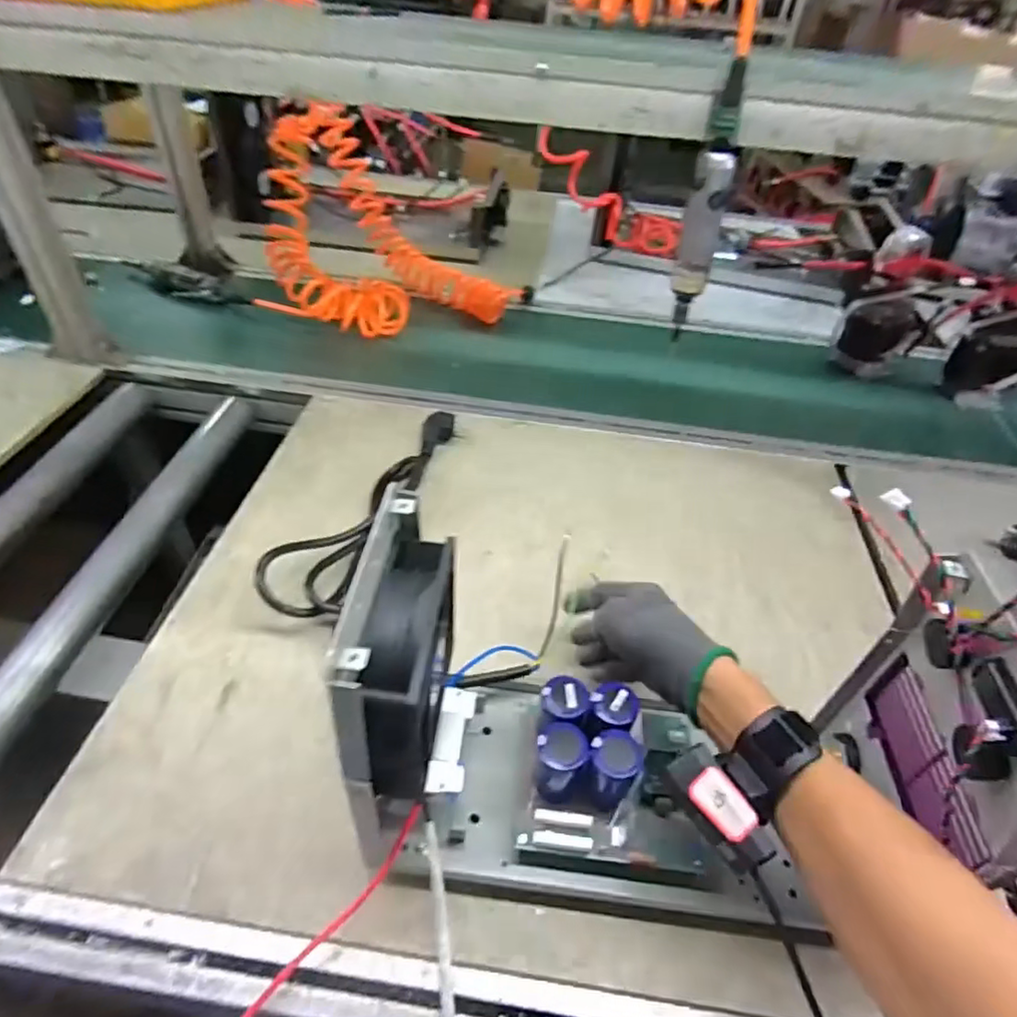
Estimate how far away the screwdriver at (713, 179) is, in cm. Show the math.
Edges: (746, 55), (672, 340)
Physical size parallel to the image plane ≈ 31.1 cm
Size in the image = √((746 − 672)² + (340 − 55)²) = 294 px
Focal length ≈ 620 px
Distance = focal length × physical size ÷ size in the image = 620 × 31.1 ÷ 294 = 65.6 cm
